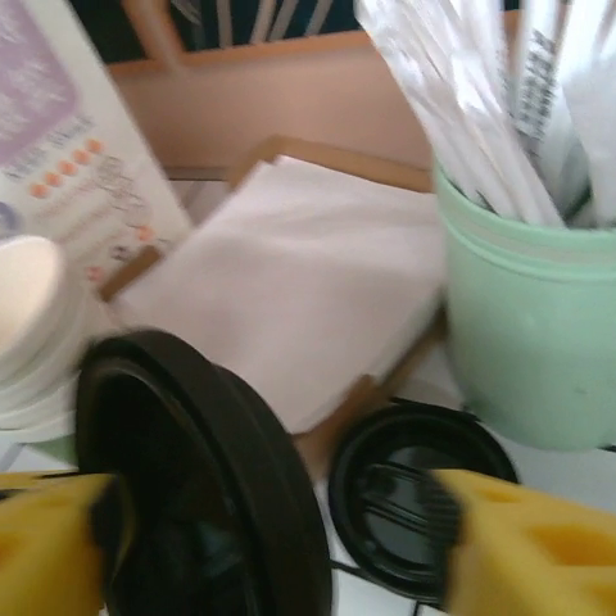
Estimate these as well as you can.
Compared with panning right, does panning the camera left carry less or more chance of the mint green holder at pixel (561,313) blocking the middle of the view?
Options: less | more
less
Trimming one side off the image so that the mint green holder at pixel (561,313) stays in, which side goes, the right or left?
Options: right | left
left
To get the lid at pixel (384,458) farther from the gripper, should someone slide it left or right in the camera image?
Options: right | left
right
